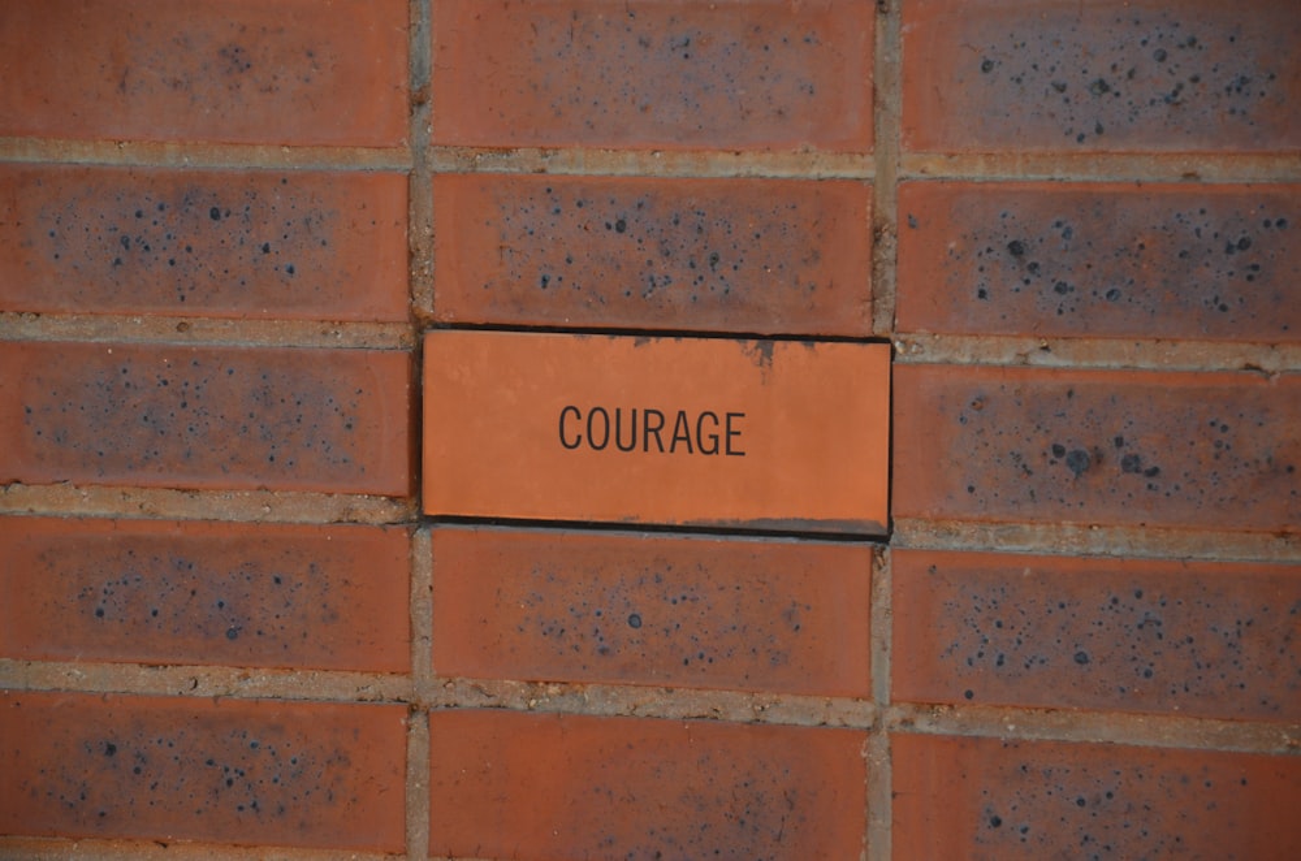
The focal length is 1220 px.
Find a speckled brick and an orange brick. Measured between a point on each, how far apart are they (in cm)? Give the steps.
Speckled brick: pixel (652, 610), depth: about 63.7 cm
Orange brick: pixel (643, 467), depth: about 63.3 cm
Offset across the image: about 7.5 cm
Depth offset = 63.7 - 63.3 = 0.4 cm
Straight-line distance = sqrt(offset across the image^2 + depth offset^2) = sqrt(7.5^2 + 0.4^2) = 7.5 cm
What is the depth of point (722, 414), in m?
0.627
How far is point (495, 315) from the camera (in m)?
0.634
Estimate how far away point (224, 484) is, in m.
0.644
